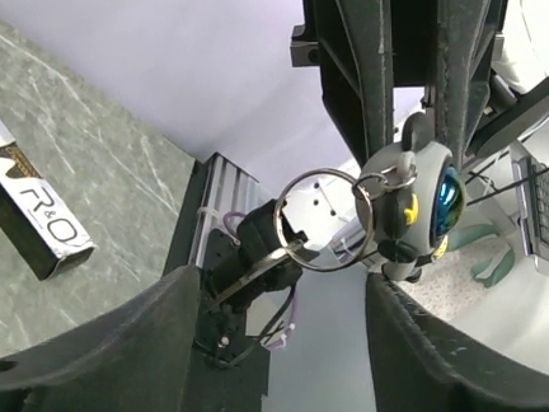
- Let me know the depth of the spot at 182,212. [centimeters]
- 68.6 centimeters
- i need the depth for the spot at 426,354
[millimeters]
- 83 millimeters
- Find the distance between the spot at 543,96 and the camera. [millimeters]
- 439 millimeters
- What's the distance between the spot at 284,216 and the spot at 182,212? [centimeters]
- 20.1 centimeters
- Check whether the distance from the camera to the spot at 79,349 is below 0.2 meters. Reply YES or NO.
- YES
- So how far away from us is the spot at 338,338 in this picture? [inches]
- 29.5 inches
